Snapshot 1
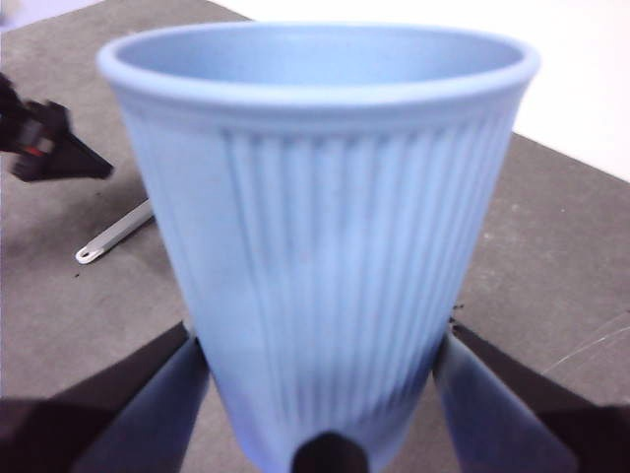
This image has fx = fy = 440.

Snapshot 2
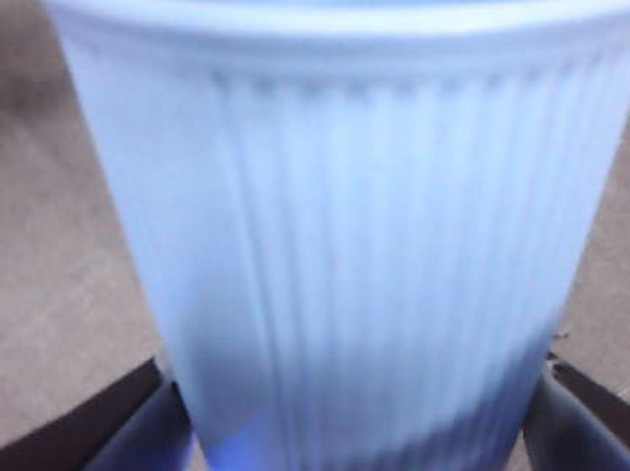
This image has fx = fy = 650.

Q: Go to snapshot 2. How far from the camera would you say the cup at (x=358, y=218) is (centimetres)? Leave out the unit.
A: 6.3
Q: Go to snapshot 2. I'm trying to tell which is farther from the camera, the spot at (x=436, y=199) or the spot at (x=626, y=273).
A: spot at (x=626, y=273)
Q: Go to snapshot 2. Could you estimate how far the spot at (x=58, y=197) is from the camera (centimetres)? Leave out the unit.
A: 41.5
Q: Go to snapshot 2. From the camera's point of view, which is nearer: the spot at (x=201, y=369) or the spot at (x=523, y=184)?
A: spot at (x=523, y=184)
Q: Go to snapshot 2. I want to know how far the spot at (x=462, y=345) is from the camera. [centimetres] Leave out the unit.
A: 7.7
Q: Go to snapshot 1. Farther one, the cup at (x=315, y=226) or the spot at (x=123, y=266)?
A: spot at (x=123, y=266)
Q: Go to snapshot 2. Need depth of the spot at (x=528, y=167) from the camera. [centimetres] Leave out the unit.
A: 6.3
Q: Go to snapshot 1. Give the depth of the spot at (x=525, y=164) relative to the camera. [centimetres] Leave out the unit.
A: 70.7
